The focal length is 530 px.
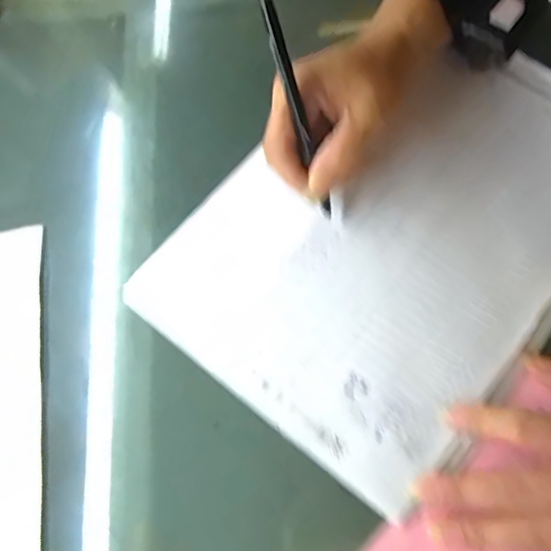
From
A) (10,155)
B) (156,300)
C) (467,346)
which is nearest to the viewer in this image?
(467,346)

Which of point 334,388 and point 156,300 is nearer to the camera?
point 334,388

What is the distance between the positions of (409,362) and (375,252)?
0.073 metres

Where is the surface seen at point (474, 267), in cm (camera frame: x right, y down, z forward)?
(12.7, -0.6, 32.6)

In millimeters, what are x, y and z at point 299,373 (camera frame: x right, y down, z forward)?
(16, 57, 327)

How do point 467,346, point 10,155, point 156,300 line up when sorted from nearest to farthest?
point 467,346 → point 156,300 → point 10,155

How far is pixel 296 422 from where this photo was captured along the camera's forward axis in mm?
319

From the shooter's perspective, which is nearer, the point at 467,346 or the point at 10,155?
the point at 467,346

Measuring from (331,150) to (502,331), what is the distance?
0.495 ft

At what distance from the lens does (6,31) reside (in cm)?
46.9

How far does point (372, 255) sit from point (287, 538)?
6.81 inches

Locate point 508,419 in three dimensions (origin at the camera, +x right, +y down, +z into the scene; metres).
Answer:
(0.124, 0.075, 0.275)

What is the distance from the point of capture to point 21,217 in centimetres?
52.5

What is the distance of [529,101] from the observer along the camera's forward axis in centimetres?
35.3

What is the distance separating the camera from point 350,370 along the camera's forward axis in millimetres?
322

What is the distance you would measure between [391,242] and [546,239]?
3.85 inches

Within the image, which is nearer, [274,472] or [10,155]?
[274,472]

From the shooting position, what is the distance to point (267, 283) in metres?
0.347

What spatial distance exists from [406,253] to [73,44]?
35.8 cm

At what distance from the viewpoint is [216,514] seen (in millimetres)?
334

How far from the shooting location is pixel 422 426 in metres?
0.305

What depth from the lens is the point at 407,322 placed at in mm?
323

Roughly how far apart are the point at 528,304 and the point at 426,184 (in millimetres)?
101
